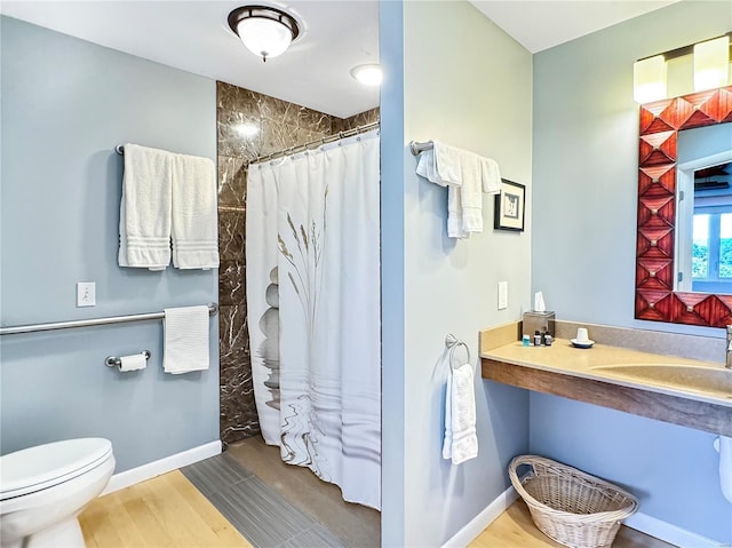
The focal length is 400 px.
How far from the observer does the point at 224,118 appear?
2.55m

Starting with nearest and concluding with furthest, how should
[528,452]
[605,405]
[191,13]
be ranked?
[605,405] < [191,13] < [528,452]

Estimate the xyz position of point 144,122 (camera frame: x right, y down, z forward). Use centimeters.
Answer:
(-123, -84, 221)

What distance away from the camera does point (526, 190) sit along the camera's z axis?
2.15 metres

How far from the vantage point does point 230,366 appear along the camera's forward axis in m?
2.65

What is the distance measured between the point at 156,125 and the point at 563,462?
2.91 m

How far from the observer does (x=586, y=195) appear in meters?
2.01

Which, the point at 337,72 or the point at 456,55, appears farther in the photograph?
the point at 337,72

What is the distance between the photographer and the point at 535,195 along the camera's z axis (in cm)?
219

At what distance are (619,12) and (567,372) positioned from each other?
1.62 meters

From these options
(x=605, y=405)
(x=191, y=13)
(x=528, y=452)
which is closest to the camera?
(x=605, y=405)

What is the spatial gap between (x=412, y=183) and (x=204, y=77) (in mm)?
1739

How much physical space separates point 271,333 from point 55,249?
123 centimetres

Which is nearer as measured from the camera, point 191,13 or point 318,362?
point 191,13

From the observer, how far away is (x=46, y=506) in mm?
1459

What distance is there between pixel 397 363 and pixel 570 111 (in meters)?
1.59

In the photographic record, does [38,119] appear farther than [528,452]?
No

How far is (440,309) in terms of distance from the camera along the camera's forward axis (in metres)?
1.62

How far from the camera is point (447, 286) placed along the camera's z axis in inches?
65.0

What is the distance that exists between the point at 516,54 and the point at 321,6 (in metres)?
1.02

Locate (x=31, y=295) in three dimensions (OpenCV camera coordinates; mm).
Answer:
(-1588, 103, 1878)

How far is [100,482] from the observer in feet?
5.35

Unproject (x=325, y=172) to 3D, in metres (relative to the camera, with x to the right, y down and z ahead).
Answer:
(-0.22, -0.56, 2.16)
